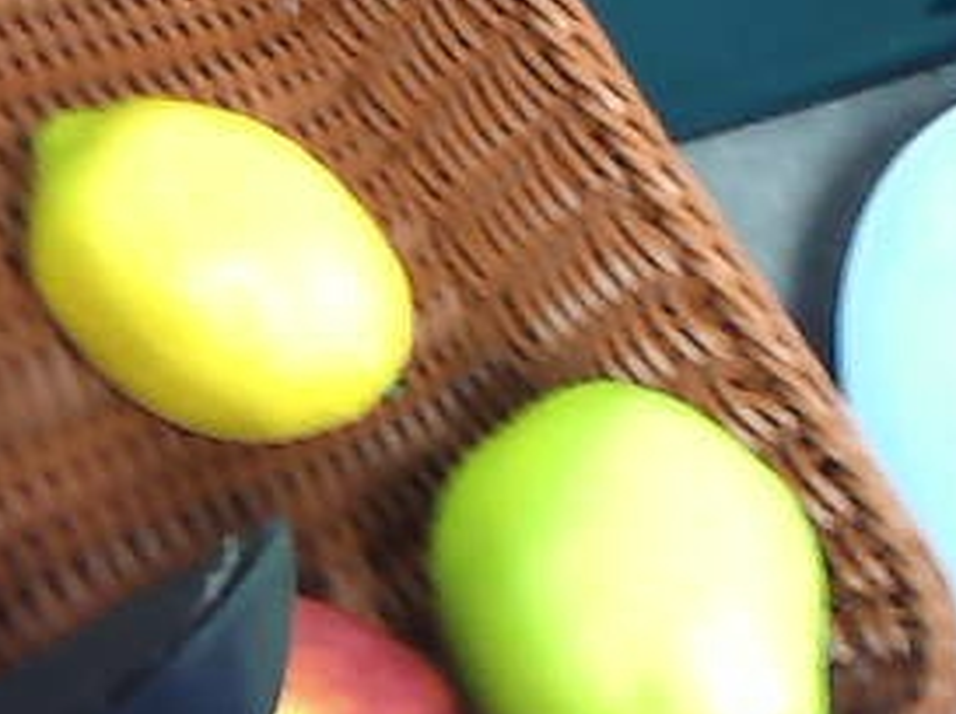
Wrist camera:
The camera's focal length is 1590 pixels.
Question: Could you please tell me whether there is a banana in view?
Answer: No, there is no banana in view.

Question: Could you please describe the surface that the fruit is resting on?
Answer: The fruit is resting on a brown woven wicker surface, like a basket or tray.

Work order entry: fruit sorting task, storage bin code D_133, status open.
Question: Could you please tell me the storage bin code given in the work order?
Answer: The storage bin code is D_133.

Question: Would the lemon at 222,267 go between two walls 0.1 m apart?
Answer: Yes.

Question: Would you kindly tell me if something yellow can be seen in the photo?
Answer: Yes, something yellow is visible.

Question: What's the physical length of the lemon at 222,267? Answer in m.
Answer: 0.083 m.

